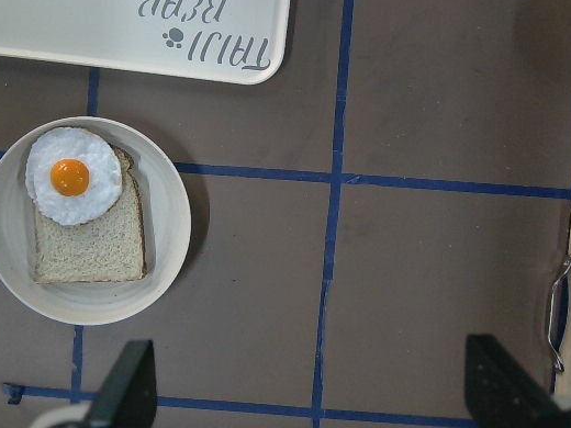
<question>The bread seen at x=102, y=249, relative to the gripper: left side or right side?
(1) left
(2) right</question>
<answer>(1) left</answer>
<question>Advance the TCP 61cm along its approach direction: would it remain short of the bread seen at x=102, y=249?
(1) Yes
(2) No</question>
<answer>(2) No</answer>
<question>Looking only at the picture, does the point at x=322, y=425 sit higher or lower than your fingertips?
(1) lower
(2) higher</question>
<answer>(1) lower</answer>
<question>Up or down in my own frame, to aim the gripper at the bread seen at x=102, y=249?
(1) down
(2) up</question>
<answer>(1) down</answer>
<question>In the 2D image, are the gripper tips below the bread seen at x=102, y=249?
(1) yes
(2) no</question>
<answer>(1) yes</answer>
